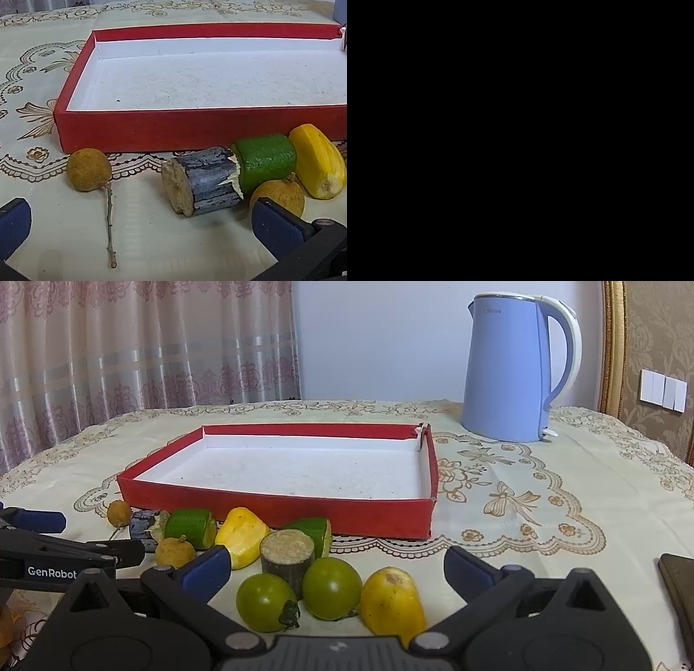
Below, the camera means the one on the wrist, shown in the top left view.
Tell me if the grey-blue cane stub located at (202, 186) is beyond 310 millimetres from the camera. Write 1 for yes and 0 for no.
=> 0
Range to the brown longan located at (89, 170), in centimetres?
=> The depth is 19.8 centimetres.
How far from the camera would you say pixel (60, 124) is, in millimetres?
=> The depth is 220 millimetres.
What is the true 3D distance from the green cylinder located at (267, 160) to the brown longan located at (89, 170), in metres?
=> The distance is about 0.103 metres.
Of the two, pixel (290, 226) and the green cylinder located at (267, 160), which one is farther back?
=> The green cylinder located at (267, 160) is further away.
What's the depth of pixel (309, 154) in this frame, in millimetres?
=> About 199 millimetres.
